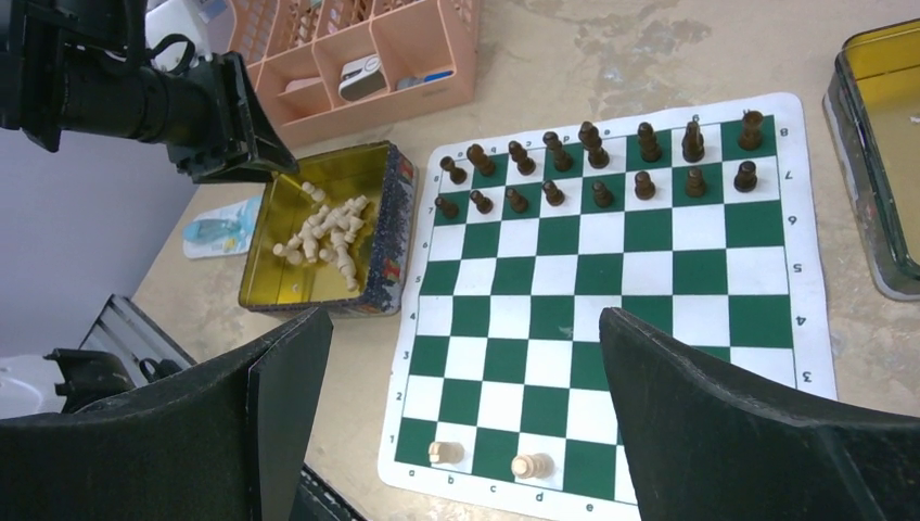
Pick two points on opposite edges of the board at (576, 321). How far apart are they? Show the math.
Actual size: about 33.4 cm
Edges: (398, 343), (824, 292)
Apparent size = sqrt((824 - 398)^2 + (343 - 292)^2) = 429 px
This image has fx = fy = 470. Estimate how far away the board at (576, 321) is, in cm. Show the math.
Depth = focal length * actual size / apparent size = 470 * 33.4 / 429 = 36.6 cm
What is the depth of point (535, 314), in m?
0.394
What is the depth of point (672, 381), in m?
0.097
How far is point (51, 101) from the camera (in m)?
0.295
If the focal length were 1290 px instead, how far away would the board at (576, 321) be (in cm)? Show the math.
Depth = focal length * actual size / apparent size = 1290 * 33.4 / 429 = 100.4 cm
